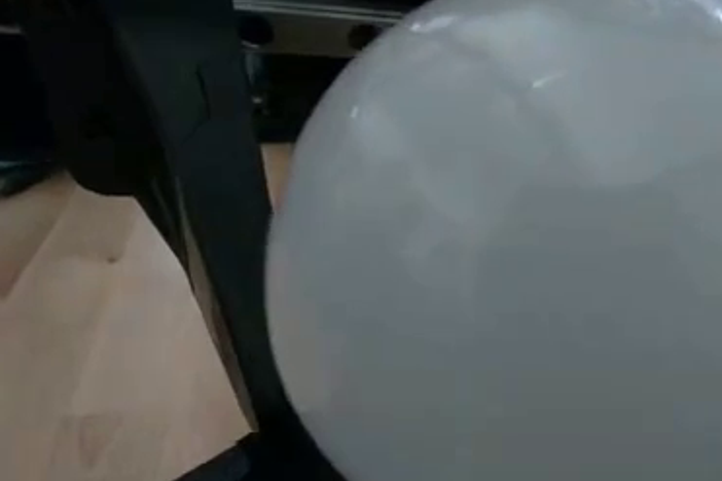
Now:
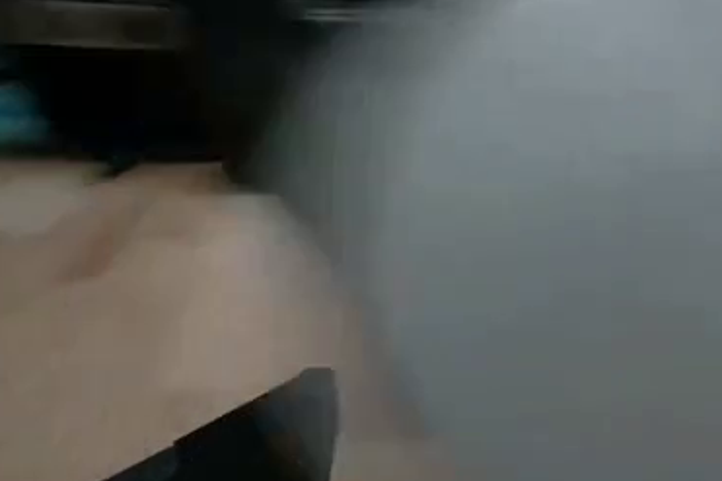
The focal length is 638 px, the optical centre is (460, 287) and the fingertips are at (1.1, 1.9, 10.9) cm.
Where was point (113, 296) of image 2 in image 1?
[20, 319]
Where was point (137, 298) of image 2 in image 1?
[43, 321]
